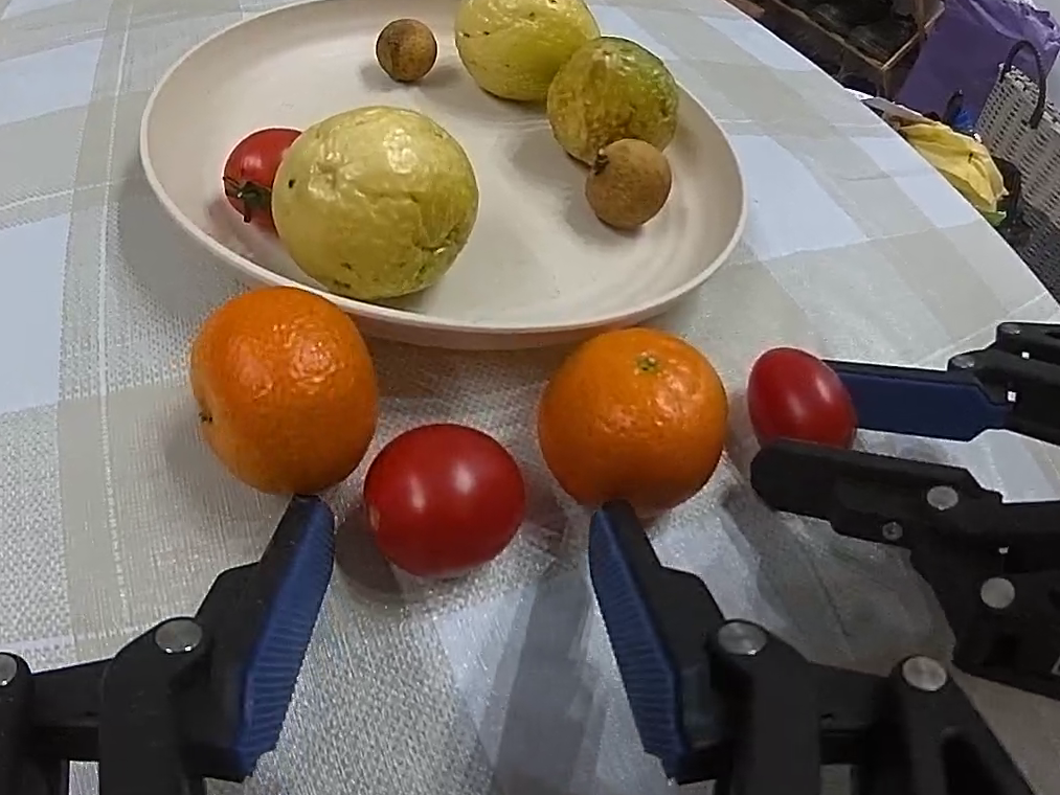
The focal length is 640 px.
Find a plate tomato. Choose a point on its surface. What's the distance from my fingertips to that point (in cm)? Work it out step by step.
Where the fingertips would meet: at (457, 513), depth ≈ 13.1 cm
Plate tomato: at (444, 490), depth ≈ 13.2 cm
Ahead = object depth − fingertip depth = 13.2 − 13.1 = 0.1 cm
Right of the fingertips ≈ -0.3 cm
Down from the fingertips ≈ -0.5 cm
Distance = √(ahead² + right² + down²) = √(0.1² + (-0.3)² + (-0.5)²) = 0.6 cm
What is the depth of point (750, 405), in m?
0.177
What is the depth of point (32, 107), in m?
0.262
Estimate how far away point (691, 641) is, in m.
0.080
